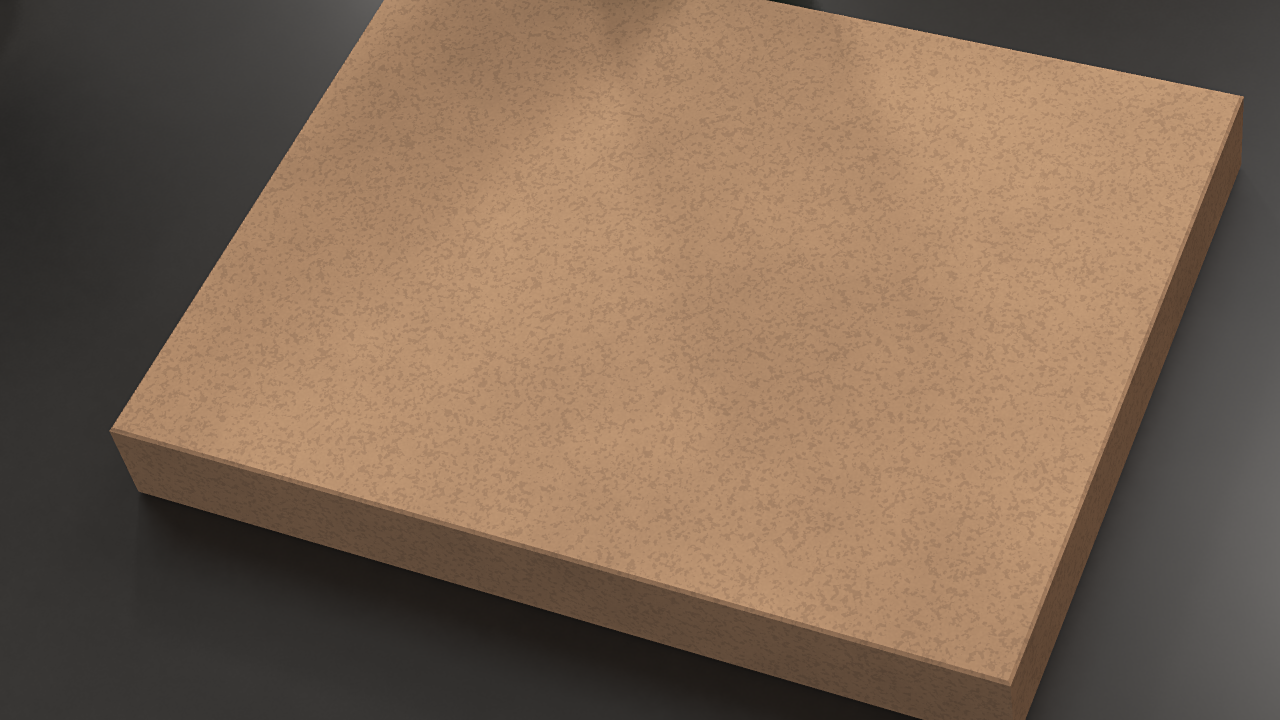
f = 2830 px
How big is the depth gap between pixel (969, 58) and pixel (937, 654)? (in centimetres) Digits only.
11.2
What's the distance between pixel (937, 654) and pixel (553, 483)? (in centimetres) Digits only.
10.5
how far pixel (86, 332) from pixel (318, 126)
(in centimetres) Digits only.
8.5
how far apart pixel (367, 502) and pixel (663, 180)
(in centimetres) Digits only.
12.0
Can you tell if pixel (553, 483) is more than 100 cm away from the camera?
no
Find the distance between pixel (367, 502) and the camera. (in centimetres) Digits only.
68.9
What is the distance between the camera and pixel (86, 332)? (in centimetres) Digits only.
77.3
